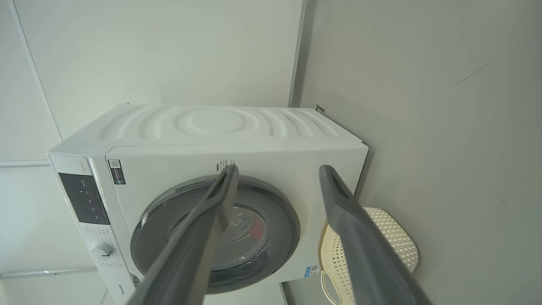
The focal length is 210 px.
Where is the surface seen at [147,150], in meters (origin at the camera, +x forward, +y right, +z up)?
(0.468, -0.279, 0.041)

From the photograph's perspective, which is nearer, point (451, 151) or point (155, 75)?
point (451, 151)

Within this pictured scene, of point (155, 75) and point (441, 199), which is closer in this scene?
point (441, 199)

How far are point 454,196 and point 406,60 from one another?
1.080 feet

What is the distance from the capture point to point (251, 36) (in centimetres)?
90.3

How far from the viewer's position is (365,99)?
2.075 ft

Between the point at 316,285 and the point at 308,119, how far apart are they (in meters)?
0.759

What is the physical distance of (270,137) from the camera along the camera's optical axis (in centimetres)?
61.8

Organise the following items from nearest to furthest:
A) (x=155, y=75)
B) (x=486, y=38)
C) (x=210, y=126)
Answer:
(x=486, y=38)
(x=210, y=126)
(x=155, y=75)

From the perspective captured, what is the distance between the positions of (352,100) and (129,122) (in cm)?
70.3

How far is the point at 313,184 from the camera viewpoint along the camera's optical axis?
23.81 inches

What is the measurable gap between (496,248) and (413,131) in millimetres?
270

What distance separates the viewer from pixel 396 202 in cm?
52.5

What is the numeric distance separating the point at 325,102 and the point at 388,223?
0.547 meters

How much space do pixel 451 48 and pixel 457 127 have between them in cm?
15.6

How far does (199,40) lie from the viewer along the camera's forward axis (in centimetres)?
86.9

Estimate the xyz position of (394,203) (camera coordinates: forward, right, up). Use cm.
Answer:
(53.5, 32.3, -9.1)

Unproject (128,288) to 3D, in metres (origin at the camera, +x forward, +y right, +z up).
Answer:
(0.636, -0.449, -0.379)

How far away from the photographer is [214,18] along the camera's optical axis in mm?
838

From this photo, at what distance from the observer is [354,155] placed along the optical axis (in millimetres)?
595

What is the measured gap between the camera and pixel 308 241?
725mm

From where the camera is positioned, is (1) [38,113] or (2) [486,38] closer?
(2) [486,38]

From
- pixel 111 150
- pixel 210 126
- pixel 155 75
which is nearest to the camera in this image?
pixel 111 150
